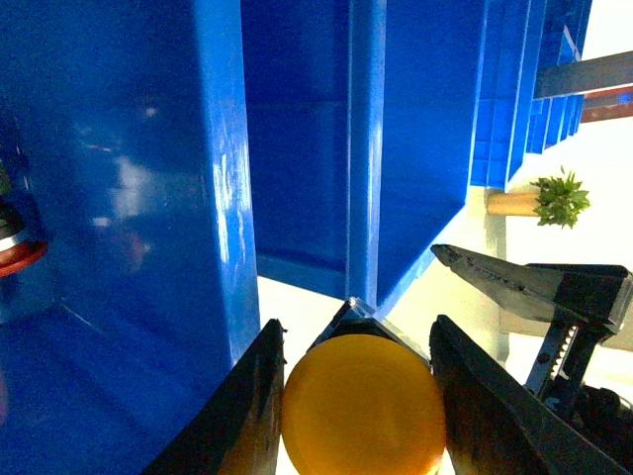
Where along the depth axis is the surface at (197, 210), counting from the camera?

approx. 14.2 cm

Compare the yellow cap with the surface at (424, 204): which one is closer to the camera?

the yellow cap

Based on this photo, what's the distance between the surface at (486, 178) and the surface at (499, 408)?

approx. 68.1 cm

